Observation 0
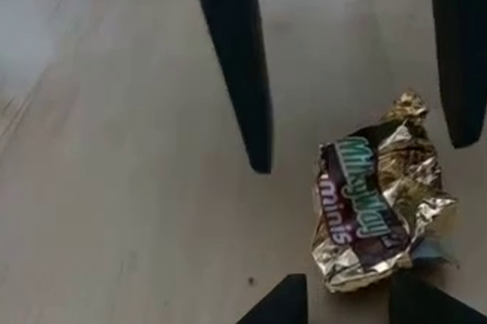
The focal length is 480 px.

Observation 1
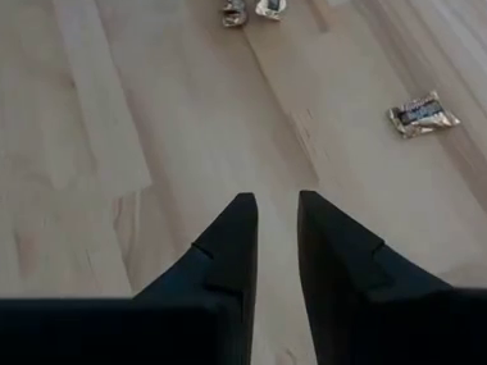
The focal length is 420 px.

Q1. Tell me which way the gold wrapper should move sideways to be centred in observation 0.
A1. Left.

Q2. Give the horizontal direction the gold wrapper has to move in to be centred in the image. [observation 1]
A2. Left.

